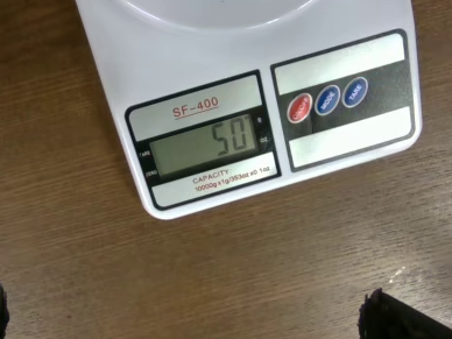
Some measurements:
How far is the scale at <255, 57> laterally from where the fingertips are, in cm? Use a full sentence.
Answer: To be in line with the scale at <255, 57>, the fingertips should slide 3.2 centimetres right.
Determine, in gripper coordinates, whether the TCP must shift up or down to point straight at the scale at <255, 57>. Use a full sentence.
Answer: To aim directly at the scale at <255, 57>, the end effector must shift, in its own frame, up.
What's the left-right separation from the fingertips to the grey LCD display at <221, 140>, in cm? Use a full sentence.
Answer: Laterally, the grey LCD display at <221, 140> lies away from the gripper tips by 1.6 centimetres right.
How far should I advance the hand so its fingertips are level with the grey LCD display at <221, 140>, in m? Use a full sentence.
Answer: The approach-axis offset between the TCP and the grey LCD display at <221, 140> is 0.109 metres.
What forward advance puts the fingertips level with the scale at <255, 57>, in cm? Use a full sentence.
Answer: Along where the gripper points, the separation between its tips and the scale at <255, 57> is 11.7 centimetres.
